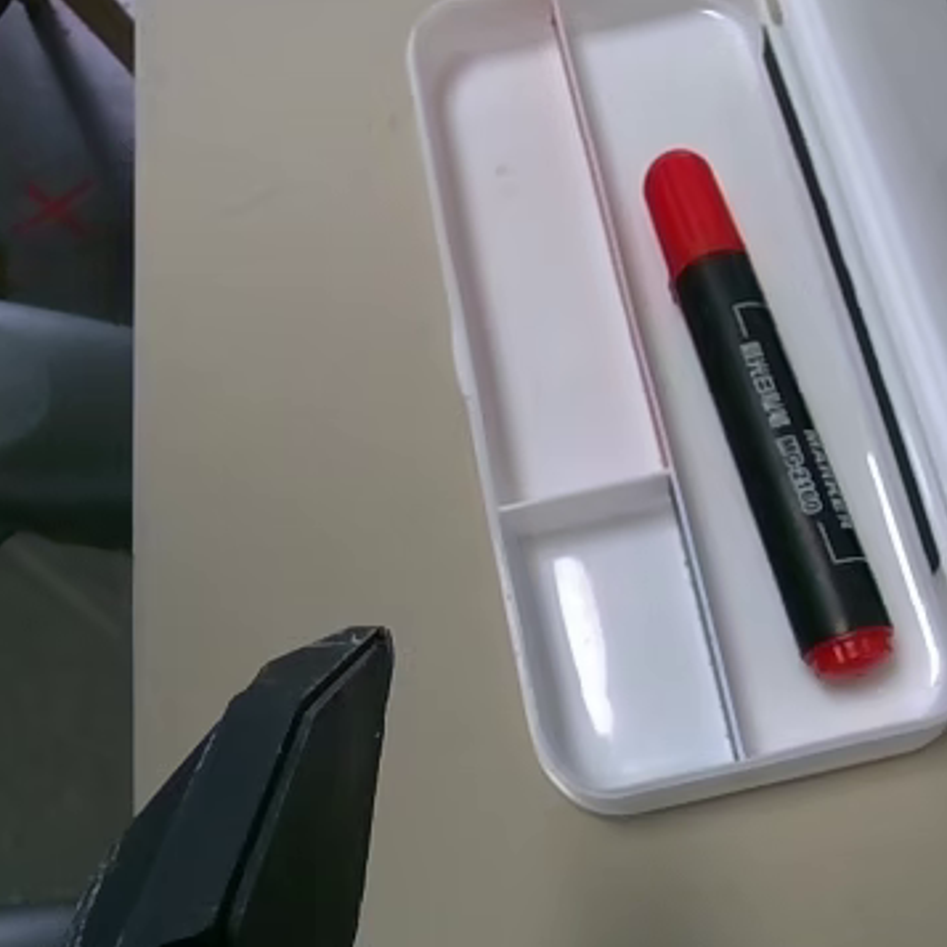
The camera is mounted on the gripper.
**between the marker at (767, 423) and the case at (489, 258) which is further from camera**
The case.

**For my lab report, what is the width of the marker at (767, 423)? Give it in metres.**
About 0.017 metres.

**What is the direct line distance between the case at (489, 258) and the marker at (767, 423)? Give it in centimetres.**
About 8.3 centimetres.

